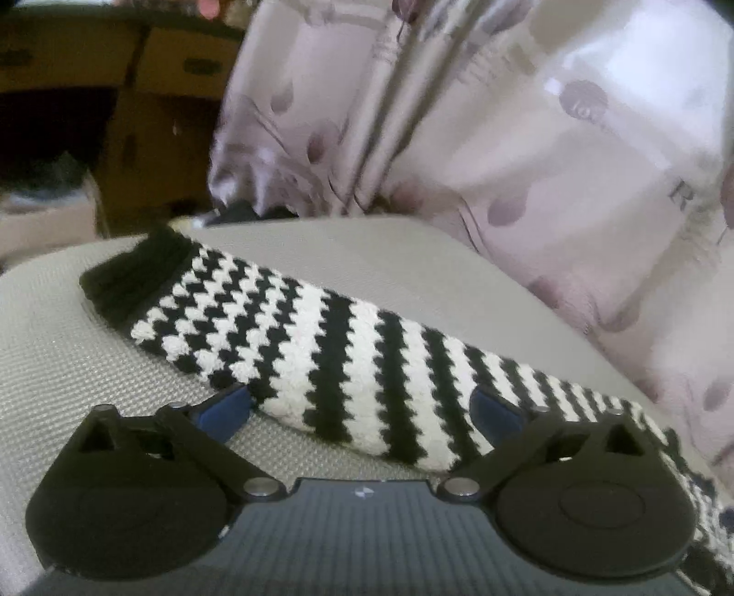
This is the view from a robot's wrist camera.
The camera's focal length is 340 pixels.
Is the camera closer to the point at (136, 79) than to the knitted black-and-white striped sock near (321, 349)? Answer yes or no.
No
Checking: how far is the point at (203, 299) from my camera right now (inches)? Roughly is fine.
8 in
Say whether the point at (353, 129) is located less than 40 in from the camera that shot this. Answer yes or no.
Yes
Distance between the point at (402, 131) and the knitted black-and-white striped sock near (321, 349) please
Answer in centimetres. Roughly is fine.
41 cm
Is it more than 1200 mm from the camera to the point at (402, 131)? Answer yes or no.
No
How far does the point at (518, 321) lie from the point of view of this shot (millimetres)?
384 mm
